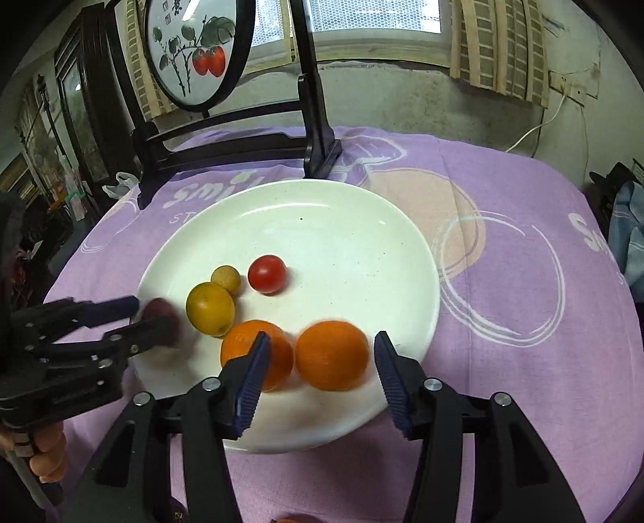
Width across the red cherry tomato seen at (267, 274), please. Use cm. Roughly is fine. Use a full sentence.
To fit around the red cherry tomato seen at (267, 274), the fingers should spread 3 cm.
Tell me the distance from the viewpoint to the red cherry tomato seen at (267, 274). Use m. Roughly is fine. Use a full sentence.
The red cherry tomato seen at (267, 274) lies at roughly 0.18 m from the camera.
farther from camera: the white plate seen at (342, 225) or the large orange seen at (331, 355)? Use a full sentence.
Depth comparison of the white plate seen at (342, 225) and the large orange seen at (331, 355): the farther is the white plate.
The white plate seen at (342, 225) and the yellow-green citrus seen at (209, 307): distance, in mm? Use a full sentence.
The 3D distance between the white plate seen at (342, 225) and the yellow-green citrus seen at (209, 307) comes to 141 mm.
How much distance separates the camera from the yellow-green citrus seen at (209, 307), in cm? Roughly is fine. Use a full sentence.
In this image, the depth of the yellow-green citrus seen at (209, 307) is roughly 16 cm.
